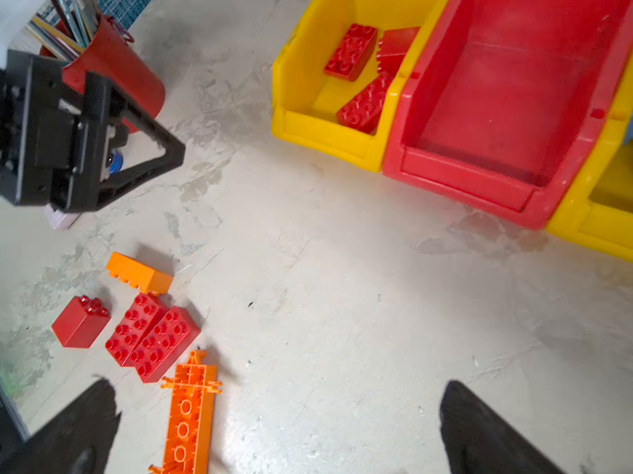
In a left-to-right mirrored copy of this picture, which half holds the part of the red bin at x=470, y=183: left or right? Left.
Should a person facing the camera turn right to look at the lone small red brick at x=81, y=320? Yes.
